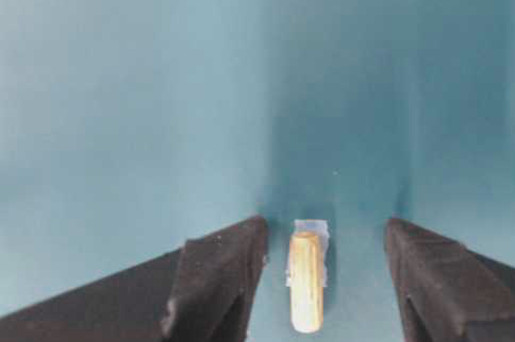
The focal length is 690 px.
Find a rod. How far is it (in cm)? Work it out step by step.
Location: (306, 281)
Endpoints: (306, 232), (306, 332)
Span in the image = 332 - 232 = 100 px
Physical span ≈ 2.6 cm
Depth = focal length × physical span / span in the image = 690 × 2.6 / 100 = 17.9 cm
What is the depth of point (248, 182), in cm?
17.7
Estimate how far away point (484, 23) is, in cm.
16.8
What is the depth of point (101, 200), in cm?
17.8
